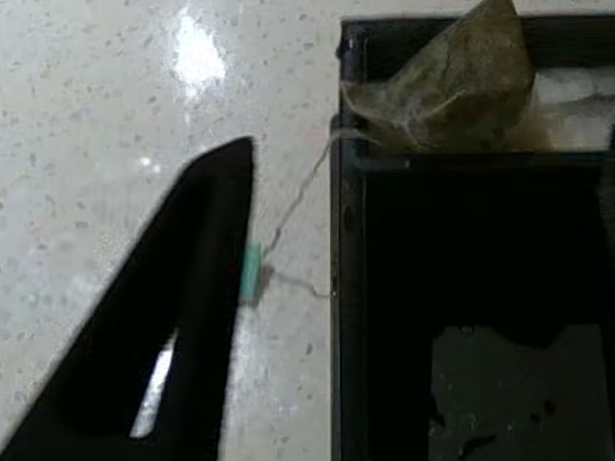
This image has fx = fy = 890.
Report the depth value at pixel column 471, row 50. Report lengths in cm. Leave out the unit.

21.3

How far away does pixel column 296, row 337 sit from the point where this was shot? Report lengths in cm. Leave out the unit.

29.3

Distance of pixel column 573, row 39 relative to the tea bag seen at column 461, row 77? Report lengths in cm. Leave out the unit.

4.2

Say whether the tea bag seen at column 461, row 77 is located less than 48 centimeters from the camera that shot this.

yep

Tell me the distance from the camera to pixel column 581, row 95. Report lengths in cm. Leave out the unit.

23.8

